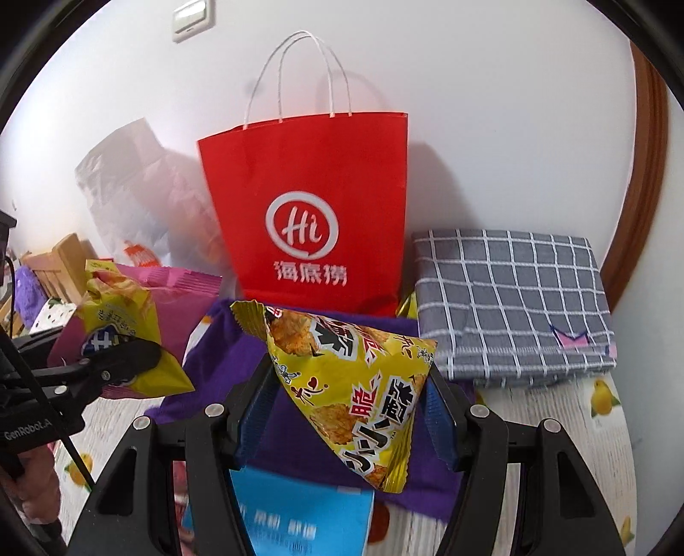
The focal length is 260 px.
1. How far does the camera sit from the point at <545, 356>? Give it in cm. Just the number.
25.0
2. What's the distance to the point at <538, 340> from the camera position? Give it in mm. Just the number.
267
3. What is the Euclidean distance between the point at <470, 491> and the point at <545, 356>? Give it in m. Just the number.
0.301
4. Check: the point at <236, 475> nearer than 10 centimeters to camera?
nope
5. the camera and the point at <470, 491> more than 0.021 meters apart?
yep
